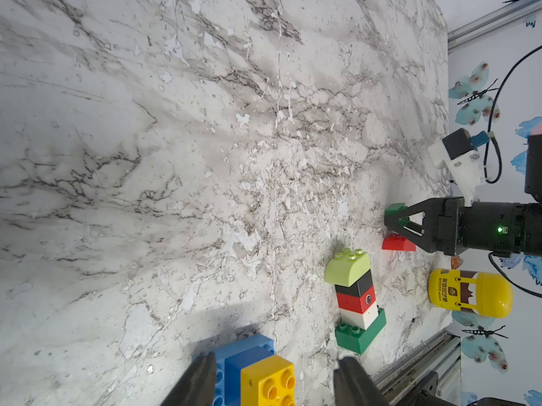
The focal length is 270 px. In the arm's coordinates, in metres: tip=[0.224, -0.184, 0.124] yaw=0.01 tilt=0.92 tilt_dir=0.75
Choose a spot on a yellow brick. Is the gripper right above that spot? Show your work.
Yellow brick: at (267, 392)
Spot straight below the gripper: (154, 309)
Offset right in the image ~ 0.046 m
Offset up in the image ~ -0.042 m
Image right, in the arm's axes = (cos(yaw), sin(yaw)) = (cos(0.01), sin(0.01)) = (1.000, 0.010)
Image up, in the arm's axes = (-sin(yaw), cos(yaw)) = (-0.010, 1.000)
Move = offset right * image right + offset up * image up = 0.046 * (1.000, 0.010) + (-0.042) * (-0.010, 1.000) = (0.046, -0.042) m
Goal = tip + move = (0.224, -0.184) + (0.046, -0.042) = (0.270, -0.226) m
Length of the move = sqrt(0.046**2 + (-0.042)**2) = 0.062 m
Lined up (within 0.02 m)? 0.062 >= 0.02, so no
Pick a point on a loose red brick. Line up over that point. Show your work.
Loose red brick: at (398, 243)
Spot straight below the gripper: (154, 309)
Offset right in the image ~ 0.334 m
Offset up in the image ~ 0.040 m
Image right, in the arm's axes = (cos(yaw), sin(yaw)) = (cos(0.01), sin(0.01)) = (1.000, 0.010)
Image up, in the arm's axes = (-sin(yaw), cos(yaw)) = (-0.010, 1.000)
Move = offset right * image right + offset up * image up = 0.334 * (1.000, 0.010) + 0.040 * (-0.010, 1.000) = (0.334, 0.043) m
Goal = tip + move = (0.224, -0.184) + (0.334, 0.043) = (0.558, -0.141) m
Length of the move = sqrt(0.334**2 + 0.043**2) = 0.337 m
Already lined up (within 0.02 m)? 0.337 >= 0.02, so no
